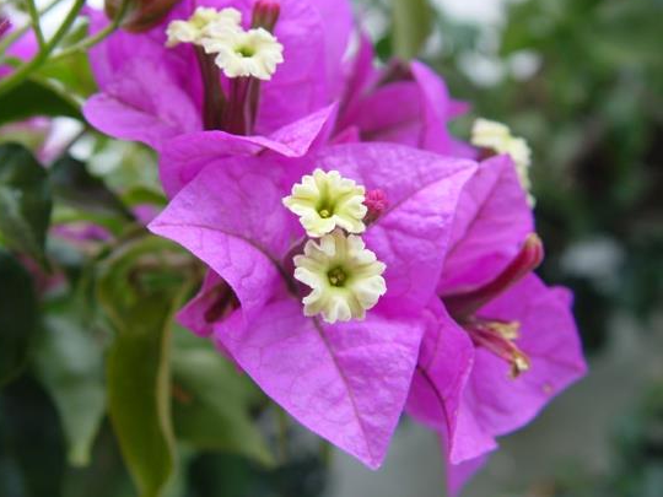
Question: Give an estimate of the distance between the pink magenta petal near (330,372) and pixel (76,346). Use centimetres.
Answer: 5.5

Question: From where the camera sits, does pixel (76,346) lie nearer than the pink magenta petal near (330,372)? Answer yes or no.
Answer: no

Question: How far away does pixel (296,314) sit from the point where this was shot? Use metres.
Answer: 0.131

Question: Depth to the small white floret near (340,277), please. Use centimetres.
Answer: 12.5

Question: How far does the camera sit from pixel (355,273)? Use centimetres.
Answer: 12.6

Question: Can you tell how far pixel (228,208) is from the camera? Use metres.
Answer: 0.128

